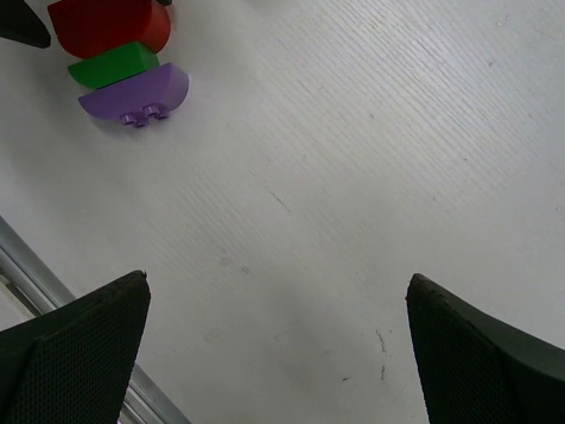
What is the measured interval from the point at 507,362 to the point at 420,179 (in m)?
0.232

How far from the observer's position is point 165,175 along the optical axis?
0.321 meters

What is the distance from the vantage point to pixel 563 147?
0.287 metres

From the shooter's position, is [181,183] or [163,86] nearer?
[163,86]

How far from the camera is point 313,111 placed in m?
0.306

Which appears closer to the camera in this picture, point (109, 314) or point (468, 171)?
point (109, 314)

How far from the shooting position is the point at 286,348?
1.043 ft

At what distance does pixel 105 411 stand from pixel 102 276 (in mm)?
231

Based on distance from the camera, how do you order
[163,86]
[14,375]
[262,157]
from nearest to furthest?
[14,375] → [163,86] → [262,157]

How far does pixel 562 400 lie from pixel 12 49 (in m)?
0.378

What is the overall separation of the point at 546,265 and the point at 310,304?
15.6 cm

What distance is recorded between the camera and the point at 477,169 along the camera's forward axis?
0.295 meters

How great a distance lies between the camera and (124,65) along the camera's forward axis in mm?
290

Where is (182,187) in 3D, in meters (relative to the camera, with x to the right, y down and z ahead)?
(-0.068, -0.017, 0.320)

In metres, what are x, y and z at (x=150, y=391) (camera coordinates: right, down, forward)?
(-0.096, 0.130, 0.333)

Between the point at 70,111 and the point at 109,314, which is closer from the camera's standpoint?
the point at 109,314

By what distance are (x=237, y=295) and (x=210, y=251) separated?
3.6cm

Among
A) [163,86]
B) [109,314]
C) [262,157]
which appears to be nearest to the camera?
[109,314]

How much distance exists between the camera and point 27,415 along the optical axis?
8.4cm

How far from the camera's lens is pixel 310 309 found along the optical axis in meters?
0.314

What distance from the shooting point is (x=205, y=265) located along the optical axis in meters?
0.322

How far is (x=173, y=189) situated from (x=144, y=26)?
0.103 m

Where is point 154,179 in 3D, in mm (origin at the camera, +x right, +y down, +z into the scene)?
(-87, -22, 323)
